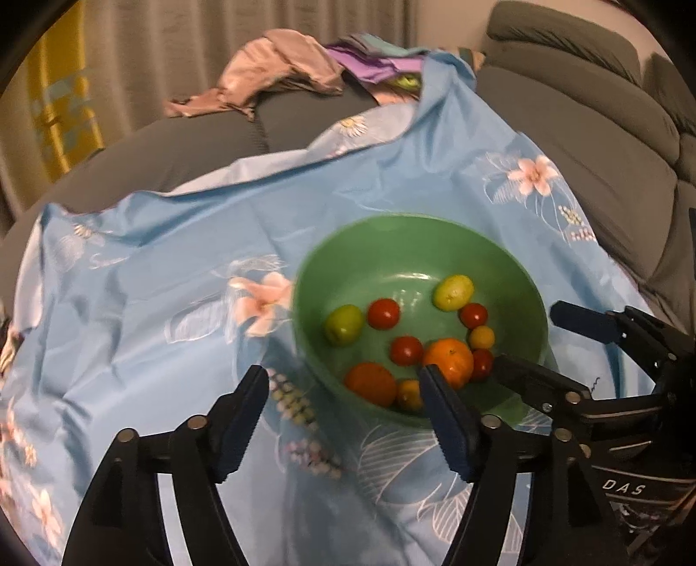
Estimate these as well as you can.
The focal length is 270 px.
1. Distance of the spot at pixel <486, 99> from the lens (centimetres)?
47.8 centimetres.
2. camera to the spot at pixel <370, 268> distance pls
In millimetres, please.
277 millimetres.
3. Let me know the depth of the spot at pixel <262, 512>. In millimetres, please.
153 millimetres.
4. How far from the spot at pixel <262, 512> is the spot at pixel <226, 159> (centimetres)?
53.4 centimetres.
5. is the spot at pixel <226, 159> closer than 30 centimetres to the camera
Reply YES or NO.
NO.
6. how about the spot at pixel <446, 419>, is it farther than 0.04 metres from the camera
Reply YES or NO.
YES.
